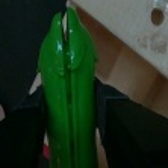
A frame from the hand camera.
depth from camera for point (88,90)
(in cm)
11.7 cm

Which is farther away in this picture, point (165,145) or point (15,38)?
point (15,38)

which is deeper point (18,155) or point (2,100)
point (2,100)

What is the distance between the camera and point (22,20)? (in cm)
24.7 cm

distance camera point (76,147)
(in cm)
11.6 cm

